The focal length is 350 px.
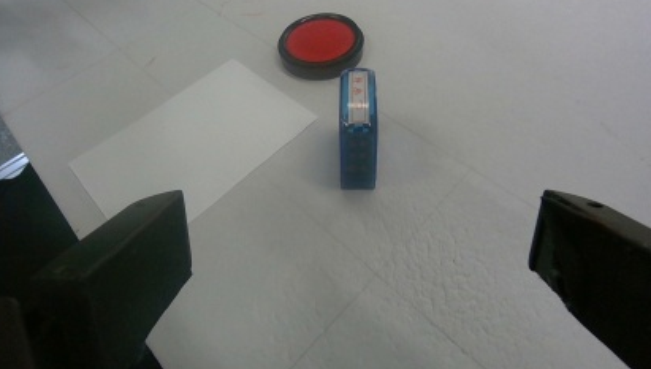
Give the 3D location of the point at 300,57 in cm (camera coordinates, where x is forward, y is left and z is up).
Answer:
(26.6, 2.0, 9.8)

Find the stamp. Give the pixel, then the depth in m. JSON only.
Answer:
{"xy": [357, 130], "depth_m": 0.170}

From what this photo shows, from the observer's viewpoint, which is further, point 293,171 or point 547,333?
point 293,171

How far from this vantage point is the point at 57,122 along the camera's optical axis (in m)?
0.270

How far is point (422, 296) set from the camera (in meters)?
0.179

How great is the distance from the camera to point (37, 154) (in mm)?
254

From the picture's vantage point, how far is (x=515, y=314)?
6.73 inches

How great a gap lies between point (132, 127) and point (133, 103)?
1.04 inches

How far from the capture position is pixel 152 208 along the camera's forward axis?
0.263ft

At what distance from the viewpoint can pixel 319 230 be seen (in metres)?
0.204

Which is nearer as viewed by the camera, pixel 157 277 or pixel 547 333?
pixel 157 277

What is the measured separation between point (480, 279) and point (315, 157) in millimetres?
122

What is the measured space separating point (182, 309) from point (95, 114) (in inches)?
7.16

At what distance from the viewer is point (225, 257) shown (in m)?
0.200

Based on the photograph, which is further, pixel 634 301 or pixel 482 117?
pixel 482 117

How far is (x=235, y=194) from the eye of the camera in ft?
0.727

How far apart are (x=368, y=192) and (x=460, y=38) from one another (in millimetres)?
166

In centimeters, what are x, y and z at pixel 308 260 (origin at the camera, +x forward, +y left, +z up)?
(19.5, 1.0, -4.3)
